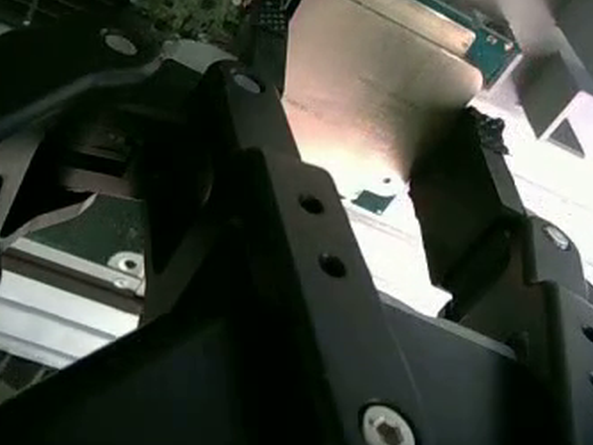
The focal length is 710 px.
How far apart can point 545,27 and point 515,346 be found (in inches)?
13.02

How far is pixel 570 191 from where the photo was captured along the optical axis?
46.6 cm

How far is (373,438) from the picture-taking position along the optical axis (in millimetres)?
64

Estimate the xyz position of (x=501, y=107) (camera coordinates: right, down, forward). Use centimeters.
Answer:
(12.4, -7.0, 42.2)

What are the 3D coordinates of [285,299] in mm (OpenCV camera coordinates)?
(-1, 8, 74)

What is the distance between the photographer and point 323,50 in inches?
5.43

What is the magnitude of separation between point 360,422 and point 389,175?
0.098 m

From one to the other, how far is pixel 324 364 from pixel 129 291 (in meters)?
0.234

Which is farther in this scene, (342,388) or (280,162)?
(280,162)

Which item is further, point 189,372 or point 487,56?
point 487,56

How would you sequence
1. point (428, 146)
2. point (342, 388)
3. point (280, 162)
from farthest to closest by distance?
point (428, 146), point (280, 162), point (342, 388)

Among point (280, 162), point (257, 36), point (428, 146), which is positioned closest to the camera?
point (280, 162)

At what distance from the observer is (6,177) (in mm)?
89

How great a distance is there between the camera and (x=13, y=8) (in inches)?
14.42

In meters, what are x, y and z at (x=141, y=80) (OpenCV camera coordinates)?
(-0.023, -0.021, 0.103)

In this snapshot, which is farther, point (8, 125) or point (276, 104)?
point (276, 104)

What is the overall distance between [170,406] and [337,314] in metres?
0.019

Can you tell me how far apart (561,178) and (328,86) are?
1.175ft

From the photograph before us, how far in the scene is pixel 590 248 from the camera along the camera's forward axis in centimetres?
49.9

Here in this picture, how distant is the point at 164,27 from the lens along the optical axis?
0.373 meters

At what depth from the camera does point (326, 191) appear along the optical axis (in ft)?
0.299

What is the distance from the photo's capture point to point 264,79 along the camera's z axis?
0.370 feet

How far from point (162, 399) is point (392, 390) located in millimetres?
21
